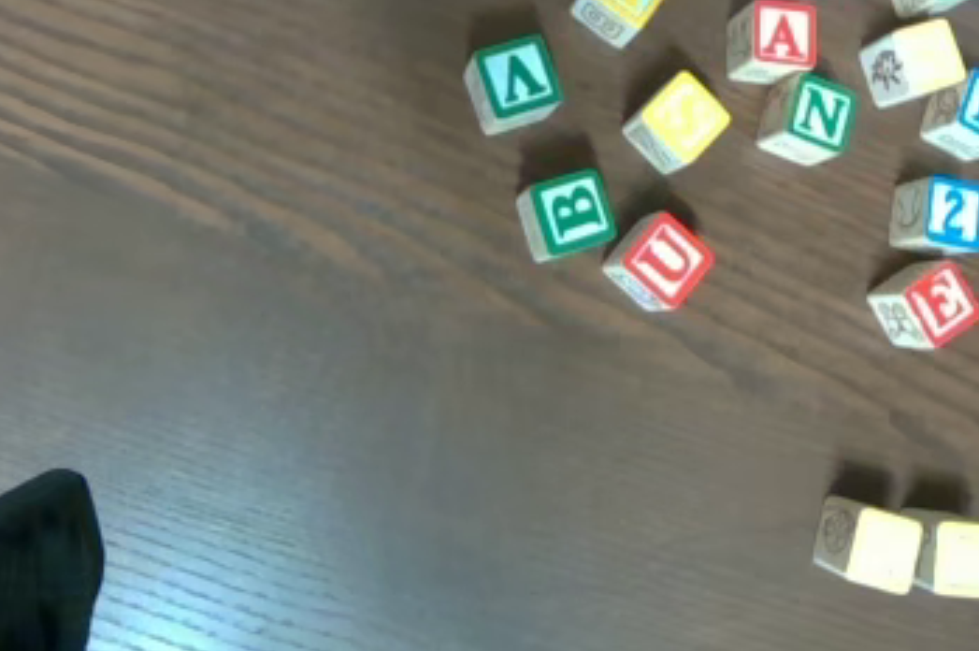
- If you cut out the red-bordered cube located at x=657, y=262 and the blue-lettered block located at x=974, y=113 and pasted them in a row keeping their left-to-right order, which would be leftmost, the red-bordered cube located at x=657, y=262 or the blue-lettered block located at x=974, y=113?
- The red-bordered cube.
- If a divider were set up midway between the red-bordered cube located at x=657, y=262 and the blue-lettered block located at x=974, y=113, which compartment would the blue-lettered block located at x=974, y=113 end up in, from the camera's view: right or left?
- Right.
